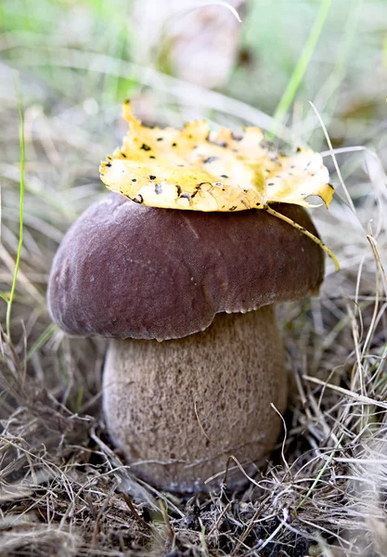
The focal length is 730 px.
**Question:** So how long's the yellow leaf at <210, 169>?
[a] 65 millimetres
[b] 34 millimetres
**Answer:** a

**Question:** What's the distance to the mushroom stem from the camera position?
[a] 100 millimetres
[b] 46 millimetres
[c] 216 millimetres
[d] 466 millimetres
**Answer:** c

**Question:** Report the longest visible dimension of the mushroom cap at <175, 268>.
[a] 74 millimetres
[b] 37 millimetres
**Answer:** a

**Question:** Looking at the mushroom stem, how wide is it?
[a] 48 millimetres
[b] 102 millimetres
**Answer:** a

